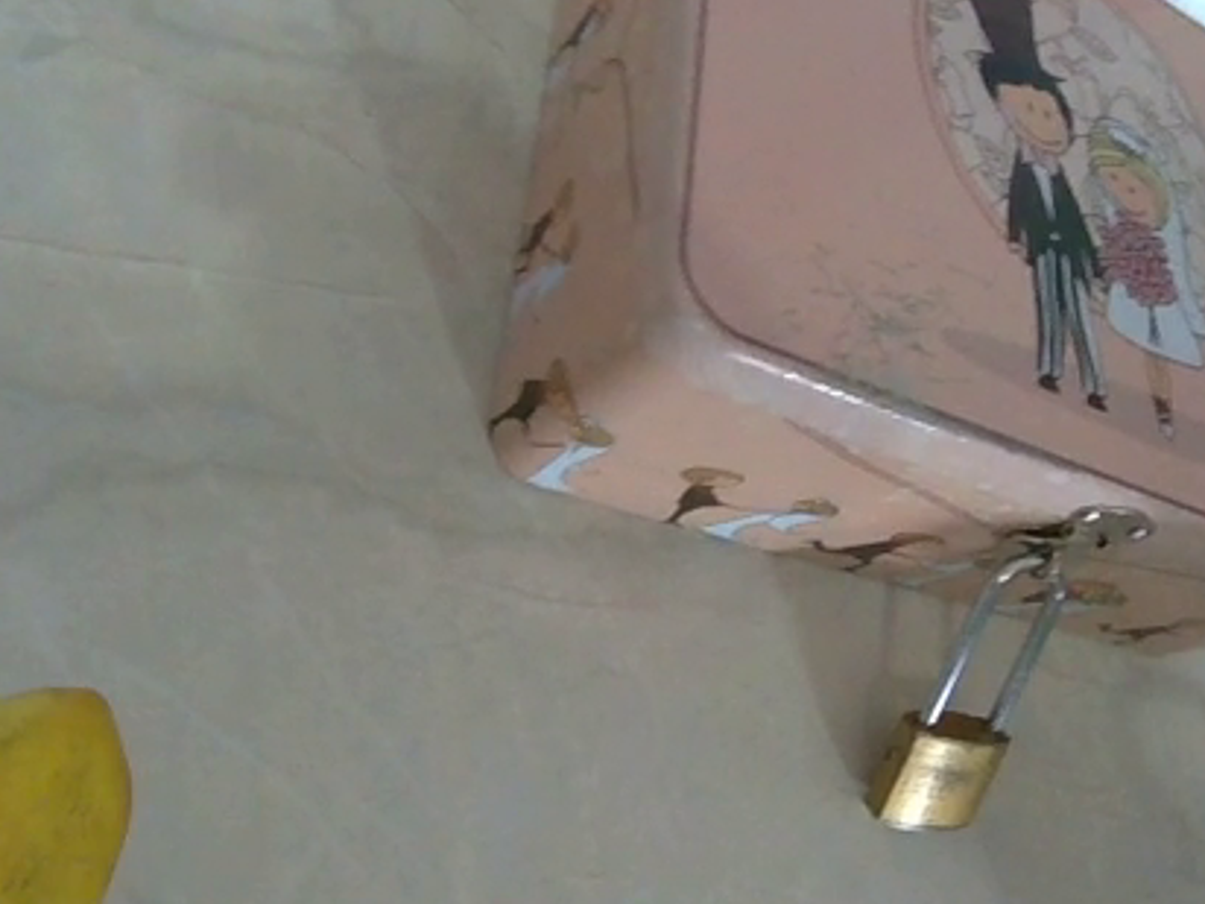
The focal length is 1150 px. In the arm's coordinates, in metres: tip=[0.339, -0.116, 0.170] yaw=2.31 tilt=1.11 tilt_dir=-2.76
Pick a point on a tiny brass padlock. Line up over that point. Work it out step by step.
Tiny brass padlock: at (946, 770)
Going straight down, the gripper lands at: (209, 887)
Error right in the picture ≈ 0.156 m
Error up in the picture ≈ 0.028 m
Picture right, in the arm's axes = (cos(yaw), sin(yaw)) = (cos(2.31), sin(2.31)) = (-0.674, 0.739)
Picture up, in the arm's axes = (-sin(yaw), cos(yaw)) = (-0.739, -0.674)
Move = error right * picture right + error up * picture up = 0.156 * (-0.674, 0.739) + 0.028 * (-0.739, -0.674) = (-0.126, 0.096) m
Target = tip + move = (0.339, -0.116) + (-0.126, 0.096) = (0.213, -0.020) m
Distance to move = sqrt((-0.126)^2 + 0.096^2) = 0.158 m
Already lined up (within 0.02 m)? 0.158 >= 0.02, so no
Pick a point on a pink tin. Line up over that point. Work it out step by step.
Pink tin: at (911, 241)
Going straight down, the gripper lands at: (209, 887)
Error right in the picture ≈ 0.094 m
Error up in the picture ≈ 0.118 m
Picture right, in the arm's axes = (cos(yaw), sin(yaw)) = (cos(2.31), sin(2.31)) = (-0.674, 0.739)
Picture up, in the arm's axes = (-sin(yaw), cos(yaw)) = (-0.739, -0.674)
Move = error right * picture right + error up * picture up = 0.094 * (-0.674, 0.739) + 0.118 * (-0.739, -0.674) = (-0.151, -0.010) m
Target = tip + move = (0.339, -0.116) + (-0.151, -0.010) = (0.188, -0.126) m
Distance to move = sqrt((-0.151)^2 + (-0.010)^2) = 0.151 m
Already lined up (within 0.02 m)? 0.151 >= 0.02, so no
